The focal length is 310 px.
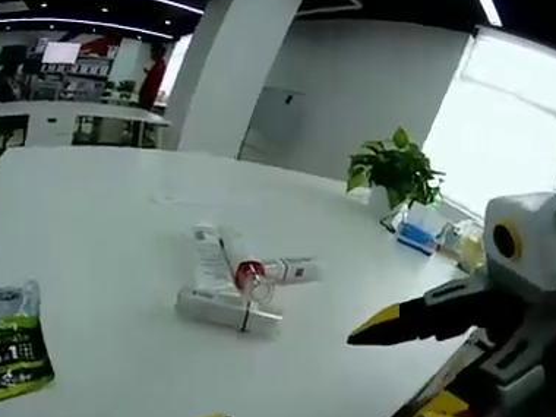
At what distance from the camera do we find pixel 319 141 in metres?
3.268

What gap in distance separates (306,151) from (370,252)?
8.976 ft

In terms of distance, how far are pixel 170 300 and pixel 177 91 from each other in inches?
118.39

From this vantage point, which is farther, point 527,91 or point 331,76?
point 331,76

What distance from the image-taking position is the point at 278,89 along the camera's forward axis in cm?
349.4

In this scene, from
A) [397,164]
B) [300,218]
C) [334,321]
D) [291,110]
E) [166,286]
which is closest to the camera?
[166,286]

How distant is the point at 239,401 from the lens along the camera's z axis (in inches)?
9.17

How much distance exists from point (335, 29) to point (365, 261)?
3472mm

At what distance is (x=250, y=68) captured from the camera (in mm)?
2808

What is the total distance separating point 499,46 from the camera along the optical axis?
1.966m

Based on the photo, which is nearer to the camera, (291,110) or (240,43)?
(240,43)

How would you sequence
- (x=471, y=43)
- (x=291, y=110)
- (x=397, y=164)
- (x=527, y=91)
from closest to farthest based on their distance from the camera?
(x=397, y=164)
(x=527, y=91)
(x=471, y=43)
(x=291, y=110)

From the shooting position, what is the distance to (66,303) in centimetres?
27.5

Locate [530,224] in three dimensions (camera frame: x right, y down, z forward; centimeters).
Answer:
(14.2, 0.1, 13.4)

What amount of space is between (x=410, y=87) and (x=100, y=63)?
5926 mm

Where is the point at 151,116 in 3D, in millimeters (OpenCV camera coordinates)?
(-1140, -870, 2554)

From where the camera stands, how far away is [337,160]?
3.096m

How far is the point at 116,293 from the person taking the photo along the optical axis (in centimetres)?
32.2

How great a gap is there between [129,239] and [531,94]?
281.8 centimetres

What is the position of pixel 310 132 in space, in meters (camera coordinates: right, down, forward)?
(0.342, -0.852, 3.360)

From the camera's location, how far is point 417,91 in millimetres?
2523

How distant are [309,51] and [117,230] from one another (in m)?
3.652

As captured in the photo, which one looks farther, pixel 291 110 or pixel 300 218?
pixel 291 110
